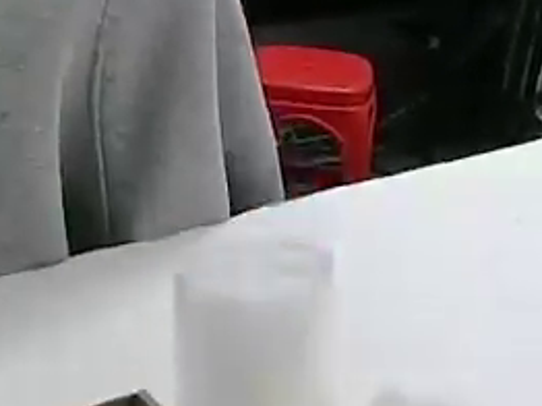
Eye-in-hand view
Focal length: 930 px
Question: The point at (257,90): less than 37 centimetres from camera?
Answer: No

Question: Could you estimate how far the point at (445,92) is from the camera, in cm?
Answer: 210.1 centimetres

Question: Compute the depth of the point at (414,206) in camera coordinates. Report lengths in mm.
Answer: 604 millimetres

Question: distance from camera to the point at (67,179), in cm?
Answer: 53.3 centimetres

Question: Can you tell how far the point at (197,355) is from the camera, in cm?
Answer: 10.3 centimetres

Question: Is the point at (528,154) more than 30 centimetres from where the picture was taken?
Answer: Yes

